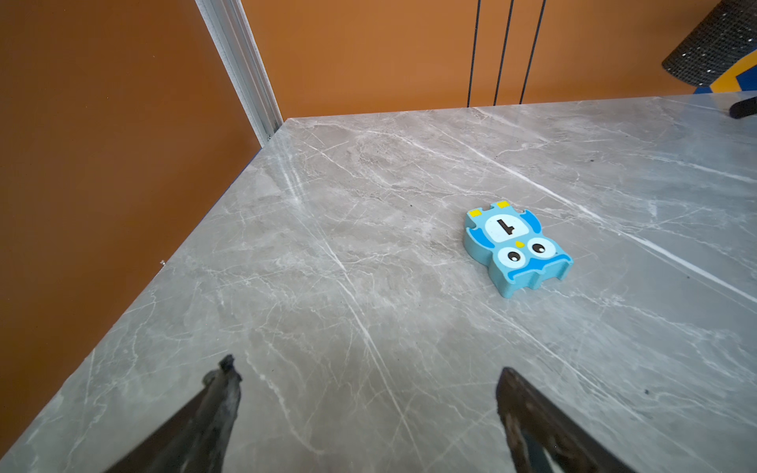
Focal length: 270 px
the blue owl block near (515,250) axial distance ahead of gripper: 0.101 metres
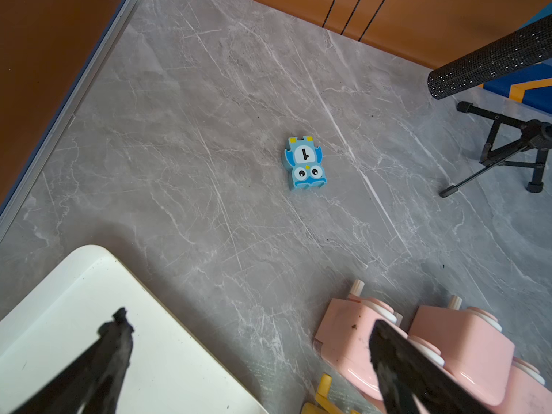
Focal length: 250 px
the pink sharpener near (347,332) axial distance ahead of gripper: 0.093 metres
